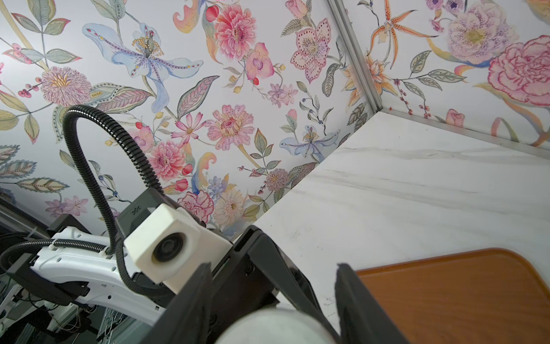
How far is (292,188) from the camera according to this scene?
2.685ft

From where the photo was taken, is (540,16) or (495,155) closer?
(540,16)

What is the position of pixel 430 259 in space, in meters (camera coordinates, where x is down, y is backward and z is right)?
(0.149, -0.440, 0.290)

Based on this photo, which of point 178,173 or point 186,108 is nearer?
point 186,108

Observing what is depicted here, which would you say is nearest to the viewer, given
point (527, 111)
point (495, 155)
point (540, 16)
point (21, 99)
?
point (540, 16)

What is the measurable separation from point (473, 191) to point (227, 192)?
2.194ft

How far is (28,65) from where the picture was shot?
507 mm

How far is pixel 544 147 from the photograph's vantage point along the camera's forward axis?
0.46m

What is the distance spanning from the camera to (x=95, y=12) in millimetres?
509

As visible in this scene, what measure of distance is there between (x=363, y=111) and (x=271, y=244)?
83.3 centimetres

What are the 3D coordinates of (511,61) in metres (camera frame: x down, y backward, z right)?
(-0.191, -0.409, 0.437)

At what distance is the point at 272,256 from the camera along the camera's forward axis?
0.563ft

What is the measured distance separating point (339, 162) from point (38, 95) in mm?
835

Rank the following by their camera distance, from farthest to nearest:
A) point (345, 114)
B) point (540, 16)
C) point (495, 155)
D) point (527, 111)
point (345, 114) > point (495, 155) > point (527, 111) > point (540, 16)

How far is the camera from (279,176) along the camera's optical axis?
86.4 centimetres

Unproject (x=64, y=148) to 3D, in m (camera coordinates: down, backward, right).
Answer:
(-0.059, -0.597, -0.556)

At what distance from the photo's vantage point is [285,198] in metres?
0.80

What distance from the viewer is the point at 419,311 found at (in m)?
0.41

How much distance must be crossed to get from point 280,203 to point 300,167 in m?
0.16

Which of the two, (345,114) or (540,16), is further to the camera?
(345,114)

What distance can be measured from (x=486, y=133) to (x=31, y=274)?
2.976 ft

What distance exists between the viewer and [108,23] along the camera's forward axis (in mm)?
524

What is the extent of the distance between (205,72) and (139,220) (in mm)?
594
